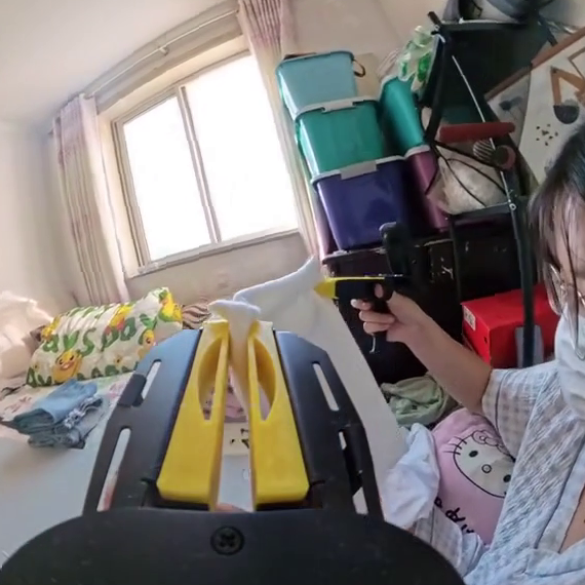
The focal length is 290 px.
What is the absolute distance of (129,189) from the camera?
2.799 m

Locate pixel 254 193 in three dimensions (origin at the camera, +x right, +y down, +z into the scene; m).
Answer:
(-0.331, -0.915, 2.561)

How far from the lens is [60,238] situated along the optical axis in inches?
106.42

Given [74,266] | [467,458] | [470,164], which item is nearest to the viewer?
[467,458]

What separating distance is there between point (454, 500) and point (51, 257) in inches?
161.96

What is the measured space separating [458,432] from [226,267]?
211.5cm

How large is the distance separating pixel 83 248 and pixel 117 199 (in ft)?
2.196

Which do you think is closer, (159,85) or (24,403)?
(24,403)

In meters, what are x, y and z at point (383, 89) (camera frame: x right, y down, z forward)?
(0.541, -1.096, 1.344)

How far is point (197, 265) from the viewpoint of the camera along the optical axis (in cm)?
252.3

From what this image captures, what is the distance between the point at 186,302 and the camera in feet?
8.357

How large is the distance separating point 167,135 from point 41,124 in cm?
205.0

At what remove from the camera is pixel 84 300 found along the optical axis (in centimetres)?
270.0

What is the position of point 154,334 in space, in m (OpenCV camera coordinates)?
(-0.946, 0.282, 1.810)

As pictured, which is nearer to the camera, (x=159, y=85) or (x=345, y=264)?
(x=345, y=264)

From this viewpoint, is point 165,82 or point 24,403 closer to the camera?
point 24,403

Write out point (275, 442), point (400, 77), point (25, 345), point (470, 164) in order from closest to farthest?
1. point (275, 442)
2. point (470, 164)
3. point (400, 77)
4. point (25, 345)

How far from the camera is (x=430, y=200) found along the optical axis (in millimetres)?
1263

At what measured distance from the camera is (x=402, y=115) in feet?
4.276

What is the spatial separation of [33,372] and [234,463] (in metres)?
1.980

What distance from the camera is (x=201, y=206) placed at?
2688 mm

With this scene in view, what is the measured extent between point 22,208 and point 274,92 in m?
3.091

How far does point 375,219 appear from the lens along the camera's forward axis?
4.835ft
